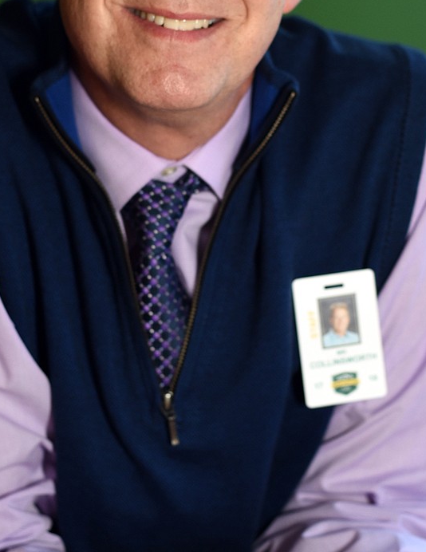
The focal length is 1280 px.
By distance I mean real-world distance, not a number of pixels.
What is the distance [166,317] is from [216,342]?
0.20ft

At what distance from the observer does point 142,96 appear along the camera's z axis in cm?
134

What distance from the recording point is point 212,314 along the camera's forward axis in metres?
1.36

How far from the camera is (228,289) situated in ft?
4.50

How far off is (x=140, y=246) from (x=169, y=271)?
4 centimetres

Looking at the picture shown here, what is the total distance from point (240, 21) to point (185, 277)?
28cm

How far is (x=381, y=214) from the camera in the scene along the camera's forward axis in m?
1.43

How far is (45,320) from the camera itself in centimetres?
132

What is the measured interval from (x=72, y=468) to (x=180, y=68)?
428 mm

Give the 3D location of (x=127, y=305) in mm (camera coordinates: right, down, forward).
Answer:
(-88, 31, 1331)

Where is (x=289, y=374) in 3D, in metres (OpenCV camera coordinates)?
(0.08, 0.11, 1.39)

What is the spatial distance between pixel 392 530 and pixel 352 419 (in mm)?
149

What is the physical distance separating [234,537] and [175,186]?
1.27 ft

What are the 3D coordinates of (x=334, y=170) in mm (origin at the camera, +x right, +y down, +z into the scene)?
(137, -119, 1438)

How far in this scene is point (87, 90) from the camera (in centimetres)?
145

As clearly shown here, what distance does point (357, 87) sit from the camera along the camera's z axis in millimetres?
1484

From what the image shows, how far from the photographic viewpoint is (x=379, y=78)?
4.90ft

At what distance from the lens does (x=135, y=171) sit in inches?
55.7
